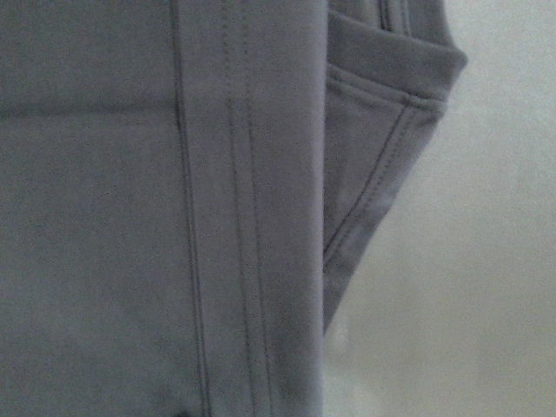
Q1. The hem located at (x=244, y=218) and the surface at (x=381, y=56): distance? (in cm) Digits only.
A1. 7.7

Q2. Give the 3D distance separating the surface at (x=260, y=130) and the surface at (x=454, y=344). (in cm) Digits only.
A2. 11.7

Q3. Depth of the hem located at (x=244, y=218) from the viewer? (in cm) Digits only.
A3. 15.3

